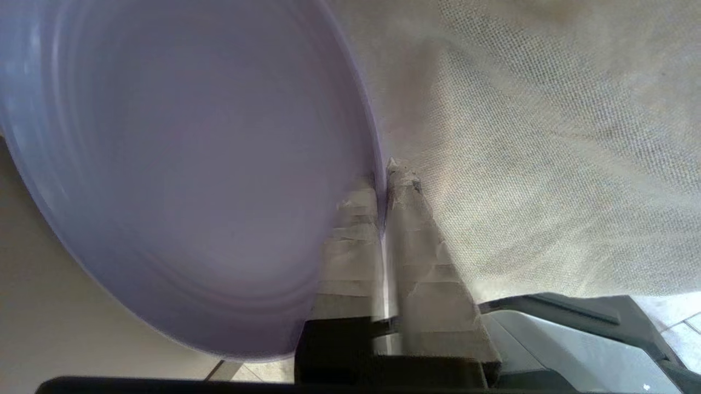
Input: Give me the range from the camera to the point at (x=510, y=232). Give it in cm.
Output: Roughly 13.9 centimeters from the viewpoint.
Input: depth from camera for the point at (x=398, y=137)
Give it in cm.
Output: I'd estimate 13.5 centimeters.
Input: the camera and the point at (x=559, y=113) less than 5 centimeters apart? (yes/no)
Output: No.
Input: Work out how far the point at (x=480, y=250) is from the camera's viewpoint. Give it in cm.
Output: Maybe 14.7 centimeters.
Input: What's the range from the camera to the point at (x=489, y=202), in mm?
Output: Approximately 134 millimeters.
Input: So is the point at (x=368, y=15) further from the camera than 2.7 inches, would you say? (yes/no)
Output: Yes.
